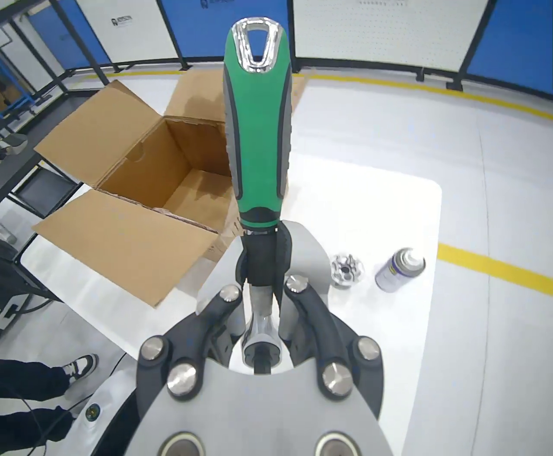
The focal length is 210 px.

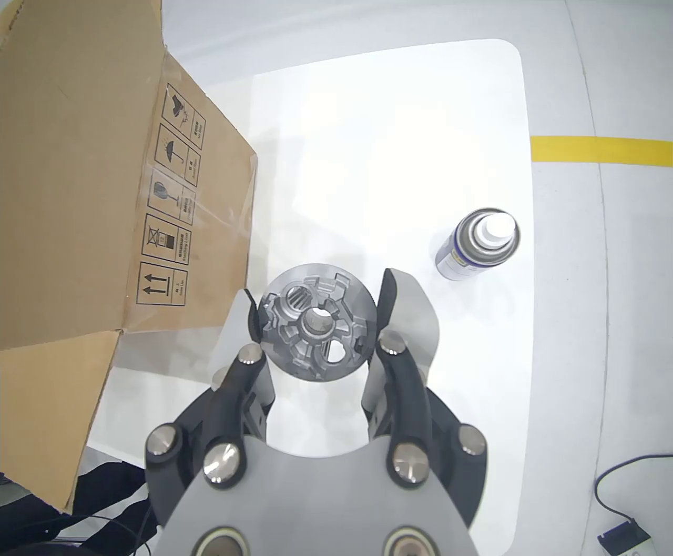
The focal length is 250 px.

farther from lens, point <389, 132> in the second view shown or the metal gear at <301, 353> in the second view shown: point <389, 132> in the second view shown
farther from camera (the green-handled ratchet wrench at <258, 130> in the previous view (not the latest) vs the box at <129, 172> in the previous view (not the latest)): the box
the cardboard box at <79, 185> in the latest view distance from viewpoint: 14.5 centimetres
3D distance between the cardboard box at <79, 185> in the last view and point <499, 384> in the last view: 38.6 centimetres
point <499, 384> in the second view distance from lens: 25.8 centimetres
